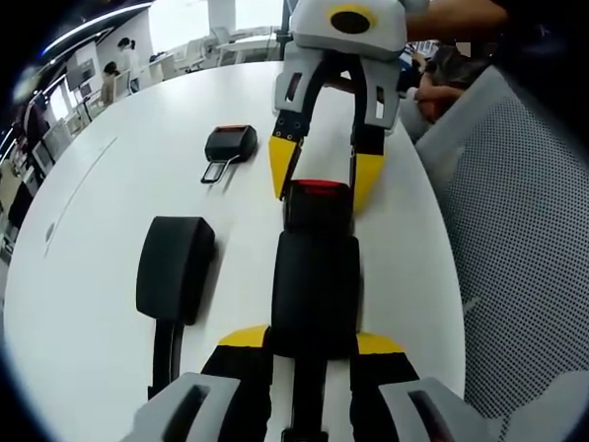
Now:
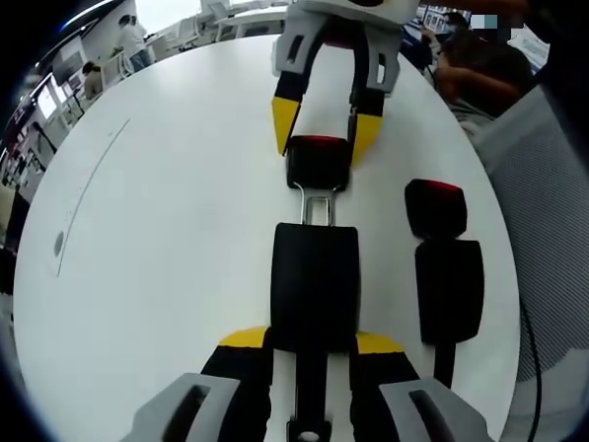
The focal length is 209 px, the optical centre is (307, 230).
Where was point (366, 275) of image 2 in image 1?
[227, 267]
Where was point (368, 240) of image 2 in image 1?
[239, 236]
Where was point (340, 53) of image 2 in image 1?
hidden
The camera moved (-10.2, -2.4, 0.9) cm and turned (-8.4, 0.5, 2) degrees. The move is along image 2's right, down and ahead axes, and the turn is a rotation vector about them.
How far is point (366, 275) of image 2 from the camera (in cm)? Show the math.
Same point in image 1: (227, 267)
Lens distortion: small
With the camera's turn undone = (227, 267) rotated by (8.4, -0.5, -2) degrees = (227, 239)
Disparity in x = 227 - 366 = -139 px
Pixels from centre = 227 - 307 = -80 px
Depth = (focal length * move right - pixels from centre * move ahead) / disparity = (209 * (-10.2) - (-80) * 0.9) / (-139) = (-2131.8 - (-72)) / (-139) = -2059.8 / (-139) = 14.8 cm
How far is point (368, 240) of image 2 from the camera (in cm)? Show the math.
Same point in image 1: (239, 236)
Lens distortion: small
With the camera's turn undone = (239, 236) rotated by (8.4, -0.5, -2) degrees = (236, 208)
Disparity in x = 236 - 368 = -132 px
Pixels from centre = 236 - 307 = -71 px
Depth = (focal length * move right - pixels from centre * move ahead) / disparity = (209 * (-10.2) - (-71) * 0.9) / (-132) = (-2131.8 - (-63.9)) / (-132) = -2067.9 / (-132) = 15.7 cm
